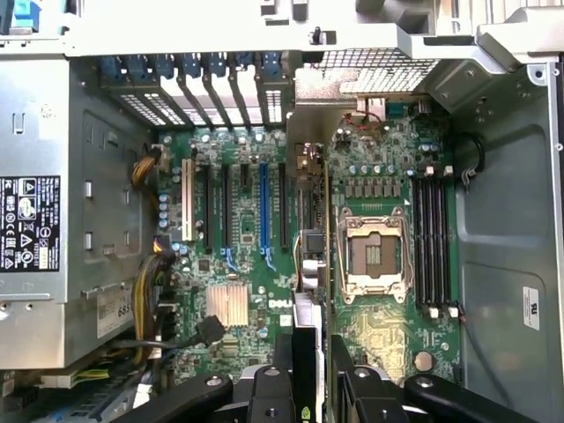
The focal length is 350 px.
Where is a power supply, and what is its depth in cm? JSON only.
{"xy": [35, 220], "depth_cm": 22.9}
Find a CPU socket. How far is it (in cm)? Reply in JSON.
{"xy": [371, 256], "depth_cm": 37.1}
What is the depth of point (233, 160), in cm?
38.1
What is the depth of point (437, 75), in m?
0.301
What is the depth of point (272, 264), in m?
0.373
